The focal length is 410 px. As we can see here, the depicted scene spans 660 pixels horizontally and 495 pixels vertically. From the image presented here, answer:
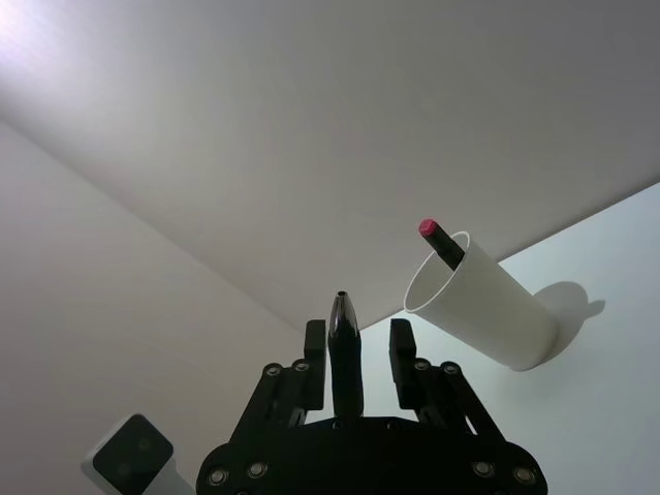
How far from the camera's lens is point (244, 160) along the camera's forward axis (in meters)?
0.642

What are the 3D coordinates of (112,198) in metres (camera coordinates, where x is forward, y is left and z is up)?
(1.046, 0.564, 0.126)

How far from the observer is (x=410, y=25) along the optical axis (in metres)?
0.361

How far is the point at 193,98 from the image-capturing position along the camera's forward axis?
1.938 ft

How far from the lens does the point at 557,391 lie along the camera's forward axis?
306 mm

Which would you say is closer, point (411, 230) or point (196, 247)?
point (411, 230)

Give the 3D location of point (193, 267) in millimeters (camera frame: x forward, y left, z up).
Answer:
(1065, 357, -52)

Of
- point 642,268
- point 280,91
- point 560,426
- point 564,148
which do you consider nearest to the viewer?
point 560,426

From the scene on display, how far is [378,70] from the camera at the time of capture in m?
0.410

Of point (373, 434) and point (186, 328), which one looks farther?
point (186, 328)

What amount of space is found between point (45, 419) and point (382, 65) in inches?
36.36

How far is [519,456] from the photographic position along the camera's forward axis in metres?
0.105

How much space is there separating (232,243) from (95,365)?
40.7 centimetres

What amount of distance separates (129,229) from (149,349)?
1.017 ft

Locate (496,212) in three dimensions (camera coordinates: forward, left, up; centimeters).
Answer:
(47.5, -19.6, 4.1)

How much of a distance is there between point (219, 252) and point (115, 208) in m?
0.319

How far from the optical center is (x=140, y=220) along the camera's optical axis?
3.458 ft

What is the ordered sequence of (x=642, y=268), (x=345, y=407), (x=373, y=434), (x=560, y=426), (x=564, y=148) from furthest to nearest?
(x=564, y=148) > (x=642, y=268) > (x=560, y=426) > (x=345, y=407) > (x=373, y=434)

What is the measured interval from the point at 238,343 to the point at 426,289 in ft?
2.483

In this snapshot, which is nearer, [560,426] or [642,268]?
[560,426]

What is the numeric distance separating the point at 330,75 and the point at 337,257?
352 millimetres

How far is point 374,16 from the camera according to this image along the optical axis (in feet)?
1.213

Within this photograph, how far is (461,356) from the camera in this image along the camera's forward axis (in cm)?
45.9
